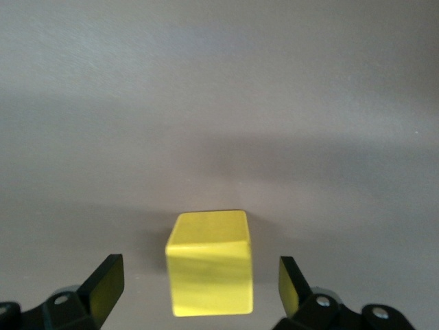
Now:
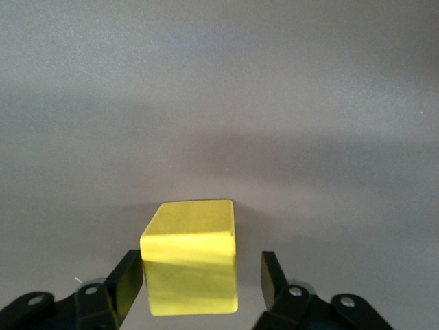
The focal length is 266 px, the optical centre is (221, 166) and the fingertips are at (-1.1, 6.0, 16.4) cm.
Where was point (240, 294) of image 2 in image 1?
[255, 296]
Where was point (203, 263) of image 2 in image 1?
[222, 269]
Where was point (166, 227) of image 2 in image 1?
[188, 237]
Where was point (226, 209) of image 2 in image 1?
[240, 219]
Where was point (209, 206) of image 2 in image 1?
[225, 217]
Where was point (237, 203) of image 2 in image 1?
[250, 213]
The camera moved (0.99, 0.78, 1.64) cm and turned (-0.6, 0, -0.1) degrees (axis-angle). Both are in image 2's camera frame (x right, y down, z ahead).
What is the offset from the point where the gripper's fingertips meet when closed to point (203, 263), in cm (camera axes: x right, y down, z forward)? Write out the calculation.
In image 1: (222, 269)
Lens distortion: small
Without the rotation = (222, 269) rotated by (0.6, 0, 0.1) degrees = (222, 266)
Disparity in x = 222 − 203 = 19 px
Pixels from centre = 222 − 221 = 1 px
Depth = (focal length × move right − pixels from centre × move ahead) ÷ disparity = (266 × 0.99 − 1 × 1.64) ÷ 19 = (263.34 − 1.64) ÷ 19 = 261.7 ÷ 19 = 13.8 cm
Right of the camera = (x − centre x) × depth ÷ focal length = (203 − 221) × 13.8 ÷ 266 = -0.9 cm
Down from the camera = (y − centre y) × depth ÷ focal length = (263 − 166) × 13.8 ÷ 266 = 5.0 cm
From the fingertips = (right, down, depth) − fingertips = (-0.9, 5.0, 13.8) − (-1.1, 6.0, 16.4) = (0.2, -1.0, -2.6) cm
Between the fingers? maybe
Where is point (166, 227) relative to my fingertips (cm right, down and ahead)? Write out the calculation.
In image 1: (188, 237)
Lens distortion: small
Without the rotation = (188, 237) rotated by (0.6, 0, 0.1) degrees = (188, 234)
Disparity in x = 188 − 166 = 22 px
Pixels from centre = 188 − 221 = -33 px
Depth = (focal length × move right − pixels from centre × move ahead) ÷ disparity = (266 × 0.99 − (-33) × 1.64) ÷ 22 = (263.34 − (-54.12)) ÷ 22 = 317.46 ÷ 22 = 14.4 cm
Right of the camera = (x − centre x) × depth ÷ focal length = (166 − 221) × 14.4 ÷ 266 = -3.0 cm
Down from the camera = (y − centre y) × depth ÷ focal length = (227 − 166) × 14.4 ÷ 266 = 3.3 cm
From the fingertips = (right, down, depth) − fingertips = (-3.0, 3.3, 14.4) − (-1.1, 6.0, 16.4) = (-1.9, -2.7, -2.0) cm
Between the fingers? no
